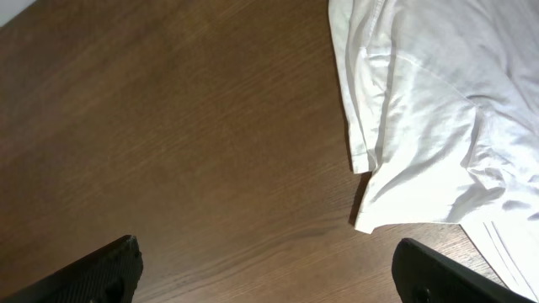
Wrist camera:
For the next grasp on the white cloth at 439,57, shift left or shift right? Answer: It's right for the white cloth at 439,57.
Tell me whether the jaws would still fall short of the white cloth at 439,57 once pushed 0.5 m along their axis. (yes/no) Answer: no
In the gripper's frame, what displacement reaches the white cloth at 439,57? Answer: Shift 0.178 m right, 0.042 m up and 0.227 m forward.
